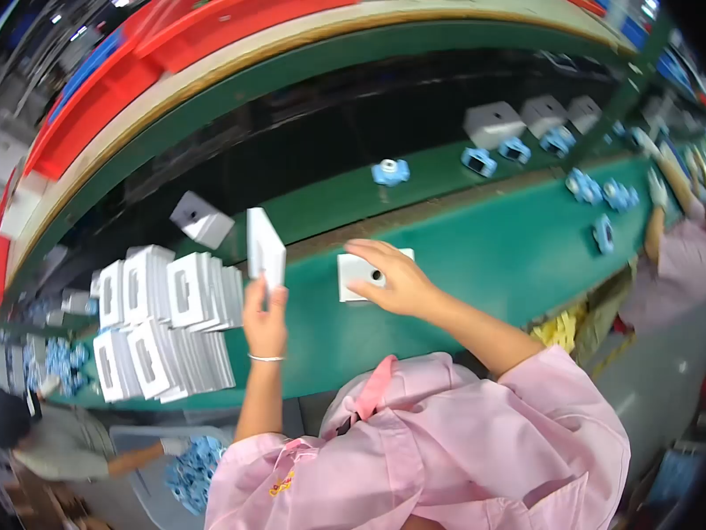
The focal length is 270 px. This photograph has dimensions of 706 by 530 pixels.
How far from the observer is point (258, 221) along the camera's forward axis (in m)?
0.34

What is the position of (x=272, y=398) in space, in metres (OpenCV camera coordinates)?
(-0.113, 0.193, 0.346)

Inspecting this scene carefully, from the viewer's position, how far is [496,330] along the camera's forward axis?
0.31 metres

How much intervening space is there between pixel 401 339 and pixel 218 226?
527 mm

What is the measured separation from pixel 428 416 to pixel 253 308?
257 mm

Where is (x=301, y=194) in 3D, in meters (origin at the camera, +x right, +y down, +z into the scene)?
(-0.133, -0.184, 0.686)

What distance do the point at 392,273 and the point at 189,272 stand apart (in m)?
0.40

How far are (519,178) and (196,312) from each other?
856mm

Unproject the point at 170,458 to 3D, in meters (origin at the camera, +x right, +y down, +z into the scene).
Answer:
(-0.712, 0.780, 0.685)

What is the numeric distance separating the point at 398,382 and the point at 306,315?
305mm

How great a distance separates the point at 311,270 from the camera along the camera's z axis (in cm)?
62.0

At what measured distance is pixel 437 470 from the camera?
0.549 ft

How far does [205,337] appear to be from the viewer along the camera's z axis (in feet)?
1.79

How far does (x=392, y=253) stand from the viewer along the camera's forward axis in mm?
348

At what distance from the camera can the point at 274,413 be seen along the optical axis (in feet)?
1.14

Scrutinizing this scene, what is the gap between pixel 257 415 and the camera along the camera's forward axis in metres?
0.33

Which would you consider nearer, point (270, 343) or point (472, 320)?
point (472, 320)

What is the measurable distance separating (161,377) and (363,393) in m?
0.36

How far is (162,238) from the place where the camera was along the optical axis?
958 millimetres
